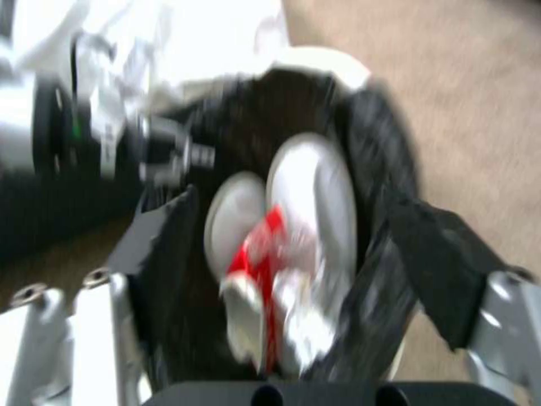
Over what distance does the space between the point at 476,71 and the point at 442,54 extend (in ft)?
0.486

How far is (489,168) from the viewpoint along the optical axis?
2.725 feet

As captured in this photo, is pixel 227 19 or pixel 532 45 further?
pixel 532 45

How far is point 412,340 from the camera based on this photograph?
60.8cm

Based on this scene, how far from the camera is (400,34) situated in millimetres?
1295

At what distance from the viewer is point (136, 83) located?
458 mm

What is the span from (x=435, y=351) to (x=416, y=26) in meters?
1.207

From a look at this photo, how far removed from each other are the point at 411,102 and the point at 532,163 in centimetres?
38.5

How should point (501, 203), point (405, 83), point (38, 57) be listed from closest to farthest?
point (38, 57) → point (501, 203) → point (405, 83)

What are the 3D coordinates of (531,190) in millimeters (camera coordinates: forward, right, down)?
(779, 748, -31)

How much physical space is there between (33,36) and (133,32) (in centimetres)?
14.4

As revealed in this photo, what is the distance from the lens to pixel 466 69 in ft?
3.626

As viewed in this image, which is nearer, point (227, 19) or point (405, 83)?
point (227, 19)

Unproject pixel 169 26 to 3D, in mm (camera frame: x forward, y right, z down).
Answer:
(447, -166, -219)

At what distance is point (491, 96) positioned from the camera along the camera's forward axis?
100.2cm

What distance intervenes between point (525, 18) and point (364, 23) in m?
0.706

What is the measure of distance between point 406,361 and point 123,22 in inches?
28.45

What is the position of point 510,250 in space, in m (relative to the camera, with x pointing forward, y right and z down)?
(0.691, 0.612, 0.088)

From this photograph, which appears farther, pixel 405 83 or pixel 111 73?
pixel 405 83

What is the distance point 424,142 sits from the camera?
0.910 m

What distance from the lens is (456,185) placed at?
0.805 m

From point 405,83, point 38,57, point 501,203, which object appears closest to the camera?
point 38,57

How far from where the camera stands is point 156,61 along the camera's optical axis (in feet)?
1.504
